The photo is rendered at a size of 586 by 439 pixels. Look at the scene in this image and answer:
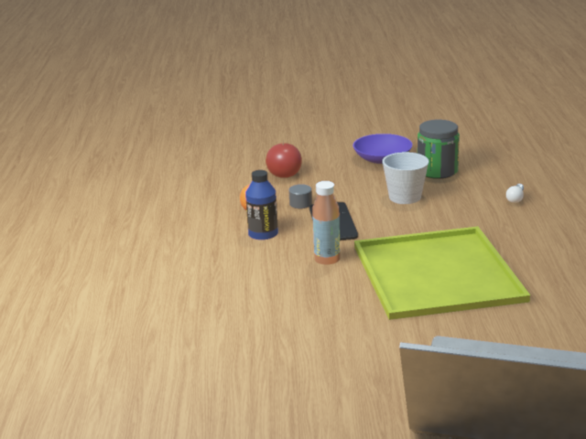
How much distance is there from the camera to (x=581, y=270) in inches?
64.81

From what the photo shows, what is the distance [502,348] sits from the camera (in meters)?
1.425

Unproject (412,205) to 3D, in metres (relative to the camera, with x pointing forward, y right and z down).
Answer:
(1.902, 0.237, -0.028)

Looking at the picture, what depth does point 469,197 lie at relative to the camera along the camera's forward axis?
6.315 ft

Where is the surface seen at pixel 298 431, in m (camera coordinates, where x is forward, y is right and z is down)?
(1.294, 0.007, 0.286)

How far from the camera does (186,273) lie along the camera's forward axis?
1.696 meters

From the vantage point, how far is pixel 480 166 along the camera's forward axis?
205.7 centimetres

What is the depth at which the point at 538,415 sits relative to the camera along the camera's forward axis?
117.1cm

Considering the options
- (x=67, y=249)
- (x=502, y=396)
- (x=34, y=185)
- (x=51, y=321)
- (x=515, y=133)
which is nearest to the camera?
(x=502, y=396)

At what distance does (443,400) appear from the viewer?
3.921 ft

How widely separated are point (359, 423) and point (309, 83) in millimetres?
1455

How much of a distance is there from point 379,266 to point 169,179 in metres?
0.591

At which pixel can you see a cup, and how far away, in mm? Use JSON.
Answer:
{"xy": [405, 176], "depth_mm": 1870}

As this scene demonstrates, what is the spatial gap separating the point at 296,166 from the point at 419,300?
0.544 meters

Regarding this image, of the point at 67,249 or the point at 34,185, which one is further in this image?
the point at 34,185

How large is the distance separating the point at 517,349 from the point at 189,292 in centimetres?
55.7

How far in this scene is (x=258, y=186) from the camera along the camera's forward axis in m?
1.760

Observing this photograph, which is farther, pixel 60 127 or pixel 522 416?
pixel 60 127
